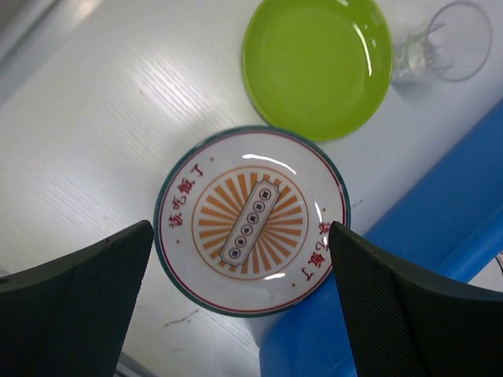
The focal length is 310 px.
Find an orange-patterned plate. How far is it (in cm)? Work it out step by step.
Position in the image: (248, 204)
Edges: (214, 310), (285, 131)
Size in the image = √((285 - 214)² + (310 - 131)²) = 193 px
Physical size ≈ 19.9 cm
Distance from the camera = focal length · physical size / size in the image = 310 · 19.9 / 193 = 32.0 cm
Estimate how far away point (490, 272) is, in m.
0.383
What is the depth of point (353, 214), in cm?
35.0
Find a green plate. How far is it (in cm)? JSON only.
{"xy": [318, 55], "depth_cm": 30.7}
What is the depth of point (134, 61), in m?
0.284
